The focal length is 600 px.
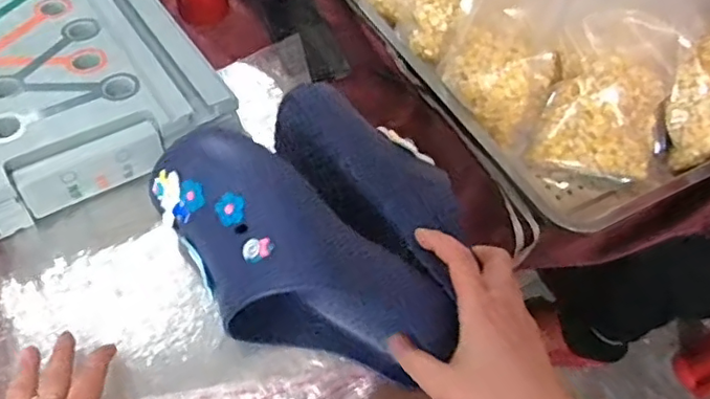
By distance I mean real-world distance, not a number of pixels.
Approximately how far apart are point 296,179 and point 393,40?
11.81 inches

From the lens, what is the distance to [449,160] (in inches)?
25.41

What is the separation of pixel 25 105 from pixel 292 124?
0.269m

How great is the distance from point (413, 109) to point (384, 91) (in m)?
0.046

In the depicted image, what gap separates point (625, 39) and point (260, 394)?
0.494 m

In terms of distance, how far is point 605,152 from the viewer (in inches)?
24.66

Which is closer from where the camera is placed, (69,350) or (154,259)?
(69,350)

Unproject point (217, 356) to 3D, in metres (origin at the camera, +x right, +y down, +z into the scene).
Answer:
(-0.111, 0.126, 0.479)

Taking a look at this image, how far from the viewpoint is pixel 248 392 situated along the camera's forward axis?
18.83 inches

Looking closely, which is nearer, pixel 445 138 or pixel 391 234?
pixel 391 234

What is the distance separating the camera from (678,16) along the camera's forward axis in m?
0.650

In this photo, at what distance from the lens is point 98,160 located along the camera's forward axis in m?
0.549

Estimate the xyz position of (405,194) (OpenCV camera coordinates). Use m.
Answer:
(0.042, -0.004, 0.492)

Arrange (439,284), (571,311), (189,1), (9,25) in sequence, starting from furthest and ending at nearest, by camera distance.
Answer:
(571,311) → (189,1) → (9,25) → (439,284)

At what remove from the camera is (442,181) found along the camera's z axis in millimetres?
512

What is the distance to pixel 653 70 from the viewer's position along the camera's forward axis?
620mm

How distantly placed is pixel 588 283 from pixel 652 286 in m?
0.117

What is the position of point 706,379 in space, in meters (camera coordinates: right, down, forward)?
(0.754, 0.387, 1.303)

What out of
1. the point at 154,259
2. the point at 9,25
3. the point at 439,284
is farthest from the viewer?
the point at 9,25

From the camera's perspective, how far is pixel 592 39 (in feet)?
2.024

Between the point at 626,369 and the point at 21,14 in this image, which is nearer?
the point at 21,14

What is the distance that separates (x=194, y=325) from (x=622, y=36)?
502 mm

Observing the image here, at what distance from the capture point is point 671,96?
0.650 meters
